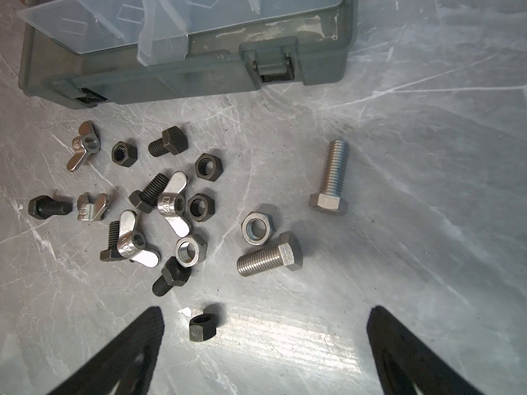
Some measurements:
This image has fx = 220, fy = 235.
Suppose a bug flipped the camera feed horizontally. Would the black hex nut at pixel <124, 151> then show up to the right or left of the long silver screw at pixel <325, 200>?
right
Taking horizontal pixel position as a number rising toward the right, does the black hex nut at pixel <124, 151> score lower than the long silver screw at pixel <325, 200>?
yes
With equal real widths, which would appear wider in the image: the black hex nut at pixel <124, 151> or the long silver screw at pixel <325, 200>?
the long silver screw
